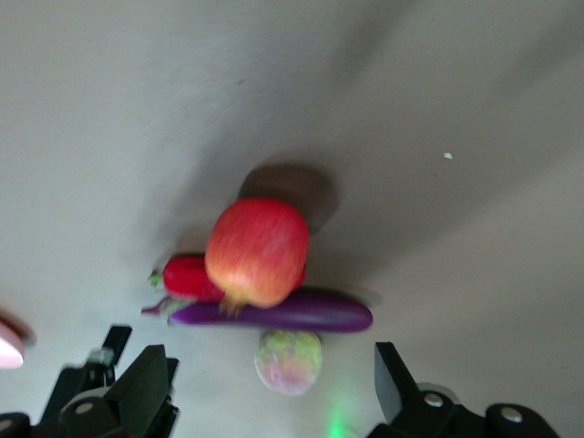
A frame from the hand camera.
In the gripper frame, the vertical correction needed to align with the pomegranate at [256, 251] is 3.1 cm up.
The lateral correction needed for the pomegranate at [256, 251] is to the left.
The picture puts the pomegranate at [256, 251] at a depth of 23.3 cm.
